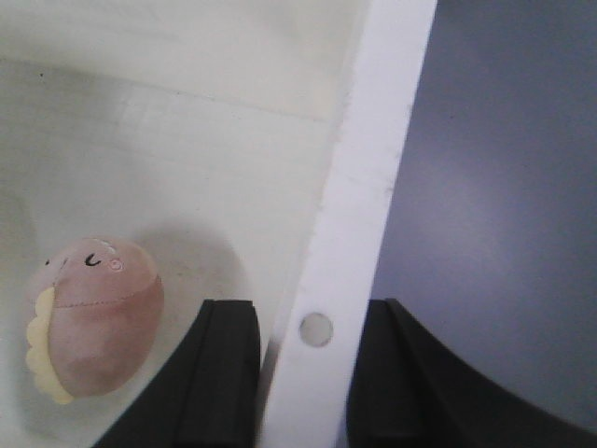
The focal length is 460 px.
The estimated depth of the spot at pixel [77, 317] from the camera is 0.246 m.
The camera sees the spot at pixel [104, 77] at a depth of 0.362 m.
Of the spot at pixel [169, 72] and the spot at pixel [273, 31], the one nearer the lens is the spot at pixel [273, 31].
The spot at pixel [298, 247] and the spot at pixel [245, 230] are 0.039 m apart.
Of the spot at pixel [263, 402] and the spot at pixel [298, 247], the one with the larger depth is the spot at pixel [298, 247].
